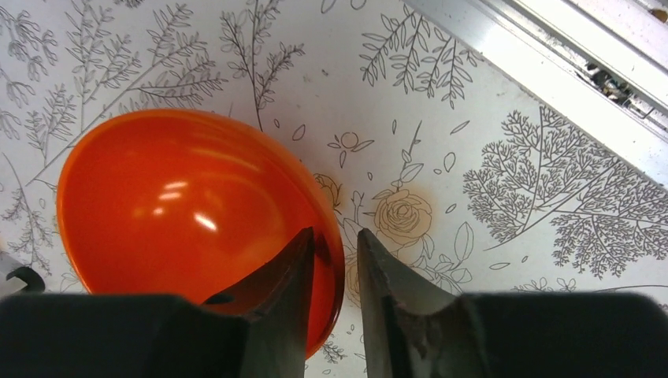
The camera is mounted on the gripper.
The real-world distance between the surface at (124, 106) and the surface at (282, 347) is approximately 15.8 centimeters.
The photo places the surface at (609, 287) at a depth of 15.2 centimeters.
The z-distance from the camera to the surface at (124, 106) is 17.1 centimeters.
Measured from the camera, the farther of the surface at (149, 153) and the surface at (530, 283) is the surface at (530, 283).
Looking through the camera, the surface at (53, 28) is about 16.3 centimeters away.
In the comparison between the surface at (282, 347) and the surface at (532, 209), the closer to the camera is the surface at (282, 347).
